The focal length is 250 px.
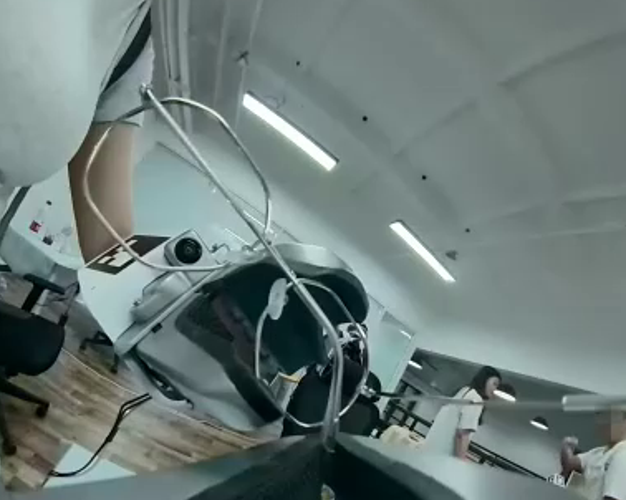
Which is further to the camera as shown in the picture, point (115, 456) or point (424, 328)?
point (424, 328)

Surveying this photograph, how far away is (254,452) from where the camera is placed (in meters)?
0.072

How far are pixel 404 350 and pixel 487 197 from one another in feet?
11.432

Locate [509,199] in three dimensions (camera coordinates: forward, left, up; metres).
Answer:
(2.698, -2.408, 0.759)

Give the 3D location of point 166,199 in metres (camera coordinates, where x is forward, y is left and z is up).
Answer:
(3.824, 2.317, 0.887)

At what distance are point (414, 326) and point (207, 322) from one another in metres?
5.622

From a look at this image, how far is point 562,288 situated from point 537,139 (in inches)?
97.80

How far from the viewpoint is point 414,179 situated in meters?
3.467

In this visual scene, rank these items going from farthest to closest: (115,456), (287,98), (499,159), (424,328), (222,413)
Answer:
(424,328) → (287,98) → (499,159) → (115,456) → (222,413)

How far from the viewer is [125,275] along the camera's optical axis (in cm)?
13.5

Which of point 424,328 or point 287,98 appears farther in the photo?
point 424,328

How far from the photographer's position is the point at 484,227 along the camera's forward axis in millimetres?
3280

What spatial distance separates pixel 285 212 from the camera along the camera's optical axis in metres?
4.407

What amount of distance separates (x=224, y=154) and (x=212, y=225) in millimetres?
1219

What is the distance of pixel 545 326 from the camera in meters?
2.877

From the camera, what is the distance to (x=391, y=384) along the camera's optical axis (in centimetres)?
467.3

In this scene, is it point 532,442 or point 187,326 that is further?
point 532,442

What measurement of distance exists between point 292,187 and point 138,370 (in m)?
4.495

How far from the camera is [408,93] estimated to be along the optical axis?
2.558 metres

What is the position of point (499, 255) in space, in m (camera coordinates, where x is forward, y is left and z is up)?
(3.417, -2.914, 0.048)

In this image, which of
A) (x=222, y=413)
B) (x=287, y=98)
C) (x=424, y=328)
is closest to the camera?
(x=222, y=413)

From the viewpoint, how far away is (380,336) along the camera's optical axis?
4.768m

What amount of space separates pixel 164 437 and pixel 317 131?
13.377ft
